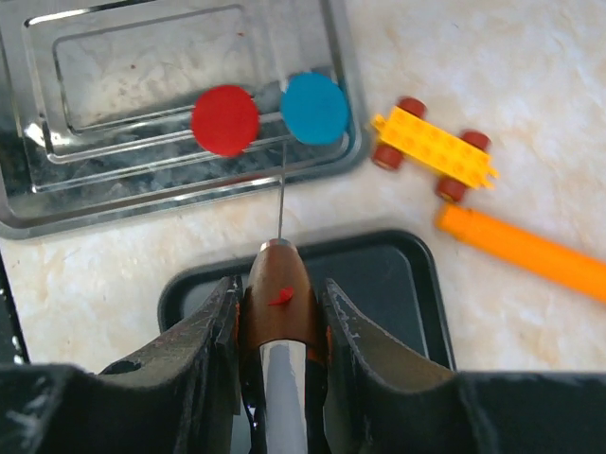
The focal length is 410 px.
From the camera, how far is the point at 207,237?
0.37m

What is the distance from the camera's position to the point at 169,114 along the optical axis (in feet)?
1.20

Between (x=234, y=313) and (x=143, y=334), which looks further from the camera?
(x=143, y=334)

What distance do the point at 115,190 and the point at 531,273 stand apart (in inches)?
15.30

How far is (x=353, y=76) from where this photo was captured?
1.216 feet

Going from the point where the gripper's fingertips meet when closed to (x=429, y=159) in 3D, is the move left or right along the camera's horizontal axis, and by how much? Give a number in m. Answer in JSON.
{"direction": "right", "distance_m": 0.116}

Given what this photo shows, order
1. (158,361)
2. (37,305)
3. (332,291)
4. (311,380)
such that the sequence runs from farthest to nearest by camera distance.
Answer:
(37,305) > (332,291) > (311,380) > (158,361)

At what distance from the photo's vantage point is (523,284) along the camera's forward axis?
0.39 m

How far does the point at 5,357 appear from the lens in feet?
1.15

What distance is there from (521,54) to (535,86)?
0.03 m

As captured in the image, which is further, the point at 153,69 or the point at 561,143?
the point at 561,143

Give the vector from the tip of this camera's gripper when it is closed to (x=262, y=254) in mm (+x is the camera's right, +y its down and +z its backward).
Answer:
(-7, -11, -4)

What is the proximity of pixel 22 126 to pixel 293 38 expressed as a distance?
25.6 cm

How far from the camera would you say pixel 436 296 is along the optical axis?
13.98 inches

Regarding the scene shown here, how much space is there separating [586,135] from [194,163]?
36.8 centimetres

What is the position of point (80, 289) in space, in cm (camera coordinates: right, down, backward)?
(-19.8, 5.6, -35.8)

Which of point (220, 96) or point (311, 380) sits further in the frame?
point (220, 96)

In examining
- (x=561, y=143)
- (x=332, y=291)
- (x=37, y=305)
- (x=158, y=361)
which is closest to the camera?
(x=158, y=361)

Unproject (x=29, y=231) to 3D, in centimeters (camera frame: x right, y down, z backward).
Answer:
(-24.1, 0.4, -35.2)

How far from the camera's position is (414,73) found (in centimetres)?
38.1

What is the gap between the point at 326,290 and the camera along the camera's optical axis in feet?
0.41

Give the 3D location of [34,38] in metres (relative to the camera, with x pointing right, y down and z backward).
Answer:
(-0.241, -0.170, -0.359)

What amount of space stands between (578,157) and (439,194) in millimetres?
144

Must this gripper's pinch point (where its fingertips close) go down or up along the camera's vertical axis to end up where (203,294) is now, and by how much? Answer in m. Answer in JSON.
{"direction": "down", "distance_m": 0.039}

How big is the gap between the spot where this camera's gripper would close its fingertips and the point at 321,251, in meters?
0.22

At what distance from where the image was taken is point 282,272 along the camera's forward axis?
13.5cm

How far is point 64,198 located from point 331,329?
0.34 meters
